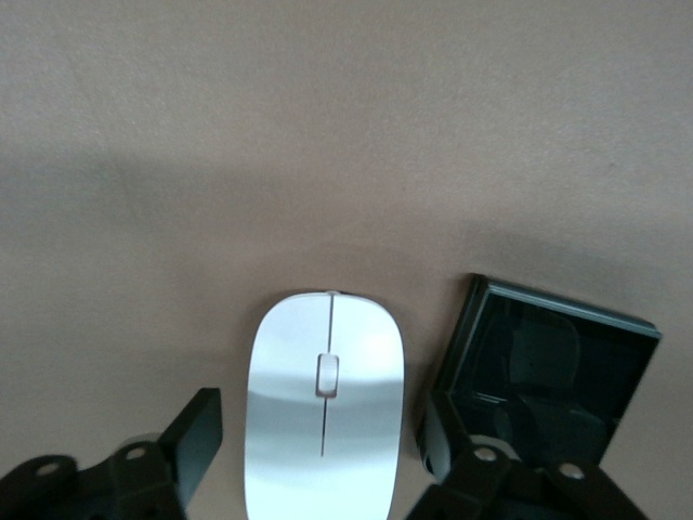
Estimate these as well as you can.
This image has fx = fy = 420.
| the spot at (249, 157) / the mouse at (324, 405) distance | 9.1 cm |
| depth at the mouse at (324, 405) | 14.6 cm |
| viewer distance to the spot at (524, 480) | 10.8 cm |
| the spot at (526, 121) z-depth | 14.9 cm |
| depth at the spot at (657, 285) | 16.4 cm |
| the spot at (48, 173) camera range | 14.6 cm |
